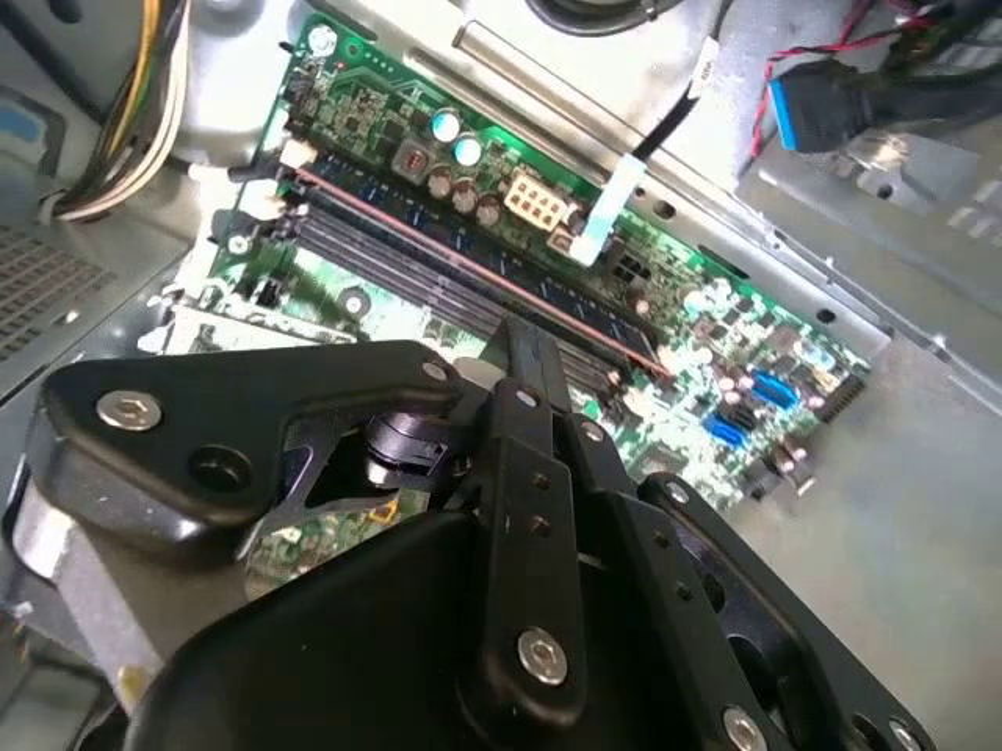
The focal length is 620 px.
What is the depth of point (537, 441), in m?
0.106
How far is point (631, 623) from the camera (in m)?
0.078
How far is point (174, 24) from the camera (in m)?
0.180
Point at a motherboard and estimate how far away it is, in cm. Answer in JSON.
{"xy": [409, 219], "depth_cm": 18.7}
